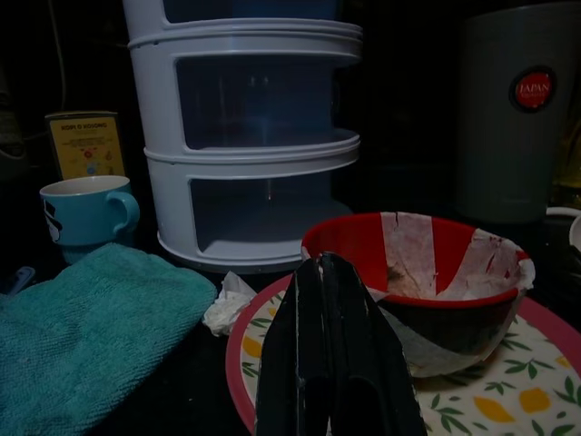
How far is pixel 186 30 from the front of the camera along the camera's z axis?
0.936 feet

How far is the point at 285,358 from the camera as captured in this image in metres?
0.071

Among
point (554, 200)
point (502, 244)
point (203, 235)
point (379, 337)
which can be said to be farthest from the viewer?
point (554, 200)

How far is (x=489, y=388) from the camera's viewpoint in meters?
0.196

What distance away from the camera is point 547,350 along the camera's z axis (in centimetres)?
21.7

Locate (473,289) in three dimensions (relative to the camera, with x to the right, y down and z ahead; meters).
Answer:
(0.116, 0.049, 0.233)

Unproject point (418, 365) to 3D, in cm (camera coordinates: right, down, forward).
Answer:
(6.0, 7.2, 17.2)

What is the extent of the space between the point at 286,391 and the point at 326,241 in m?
0.184

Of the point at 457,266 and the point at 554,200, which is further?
the point at 554,200

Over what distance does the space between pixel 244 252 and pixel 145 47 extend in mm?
198

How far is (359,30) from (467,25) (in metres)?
0.159

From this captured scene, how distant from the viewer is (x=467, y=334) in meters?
0.163

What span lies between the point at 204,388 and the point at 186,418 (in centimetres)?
2.1

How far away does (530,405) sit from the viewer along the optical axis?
185mm

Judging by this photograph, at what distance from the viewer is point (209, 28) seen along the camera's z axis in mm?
281

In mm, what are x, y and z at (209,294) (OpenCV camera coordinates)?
(-61, 62, 278)

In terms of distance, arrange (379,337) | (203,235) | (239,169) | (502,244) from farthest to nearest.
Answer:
(203,235)
(239,169)
(502,244)
(379,337)

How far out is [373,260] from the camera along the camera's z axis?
0.273 meters

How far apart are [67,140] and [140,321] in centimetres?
26.7

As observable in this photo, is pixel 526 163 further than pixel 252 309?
Yes

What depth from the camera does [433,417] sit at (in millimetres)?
179

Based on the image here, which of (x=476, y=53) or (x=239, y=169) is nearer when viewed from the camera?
(x=239, y=169)

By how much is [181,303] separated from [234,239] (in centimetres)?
12.8
